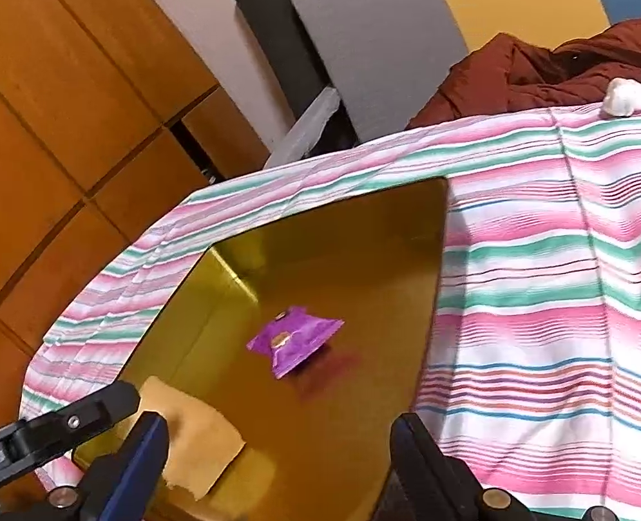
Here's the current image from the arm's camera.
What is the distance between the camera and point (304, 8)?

Approximately 93.2 cm.

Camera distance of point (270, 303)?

I'd say 36.8 cm.

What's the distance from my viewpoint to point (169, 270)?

Roughly 59.0 cm.

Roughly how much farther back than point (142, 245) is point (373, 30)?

Roughly 13.0 cm farther from the camera.

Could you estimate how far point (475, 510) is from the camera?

It's roughly 6.6 cm from the lens.

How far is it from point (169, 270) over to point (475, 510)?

My estimate is 59.0 cm.

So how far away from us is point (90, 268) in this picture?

Roughly 85.1 cm from the viewpoint.

